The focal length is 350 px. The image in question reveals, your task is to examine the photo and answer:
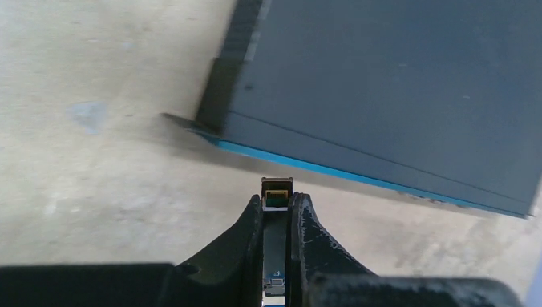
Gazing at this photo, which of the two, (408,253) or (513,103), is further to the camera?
(408,253)

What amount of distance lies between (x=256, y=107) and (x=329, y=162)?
6.5cm

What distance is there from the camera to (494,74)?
0.292m

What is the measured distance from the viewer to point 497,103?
0.308 meters

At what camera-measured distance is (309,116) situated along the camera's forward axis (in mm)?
201

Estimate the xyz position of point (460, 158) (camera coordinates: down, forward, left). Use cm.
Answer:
(0.4, 29.9, -17.3)

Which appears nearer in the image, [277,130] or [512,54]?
[277,130]

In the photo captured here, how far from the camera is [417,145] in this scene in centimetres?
26.2

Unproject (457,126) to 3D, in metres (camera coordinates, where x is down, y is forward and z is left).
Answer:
(-0.024, 0.283, -0.161)

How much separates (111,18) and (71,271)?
0.174 m

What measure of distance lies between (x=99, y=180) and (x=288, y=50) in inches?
4.90

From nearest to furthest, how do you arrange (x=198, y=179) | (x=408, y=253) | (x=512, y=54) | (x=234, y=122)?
(x=234, y=122)
(x=198, y=179)
(x=512, y=54)
(x=408, y=253)

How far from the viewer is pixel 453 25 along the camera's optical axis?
24.7 cm

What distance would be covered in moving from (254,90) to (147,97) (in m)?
0.063

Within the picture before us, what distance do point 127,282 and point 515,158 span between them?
0.428m

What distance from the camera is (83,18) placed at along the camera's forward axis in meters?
0.172

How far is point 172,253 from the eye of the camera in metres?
0.229

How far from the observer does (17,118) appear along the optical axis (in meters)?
0.171

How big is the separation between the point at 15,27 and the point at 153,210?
0.374 feet

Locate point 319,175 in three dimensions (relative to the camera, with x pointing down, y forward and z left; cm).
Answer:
(1.7, 27.5, -3.9)

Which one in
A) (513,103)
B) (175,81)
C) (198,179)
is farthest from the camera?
(513,103)

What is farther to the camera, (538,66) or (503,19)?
(538,66)

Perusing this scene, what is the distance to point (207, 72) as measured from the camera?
20.9 cm
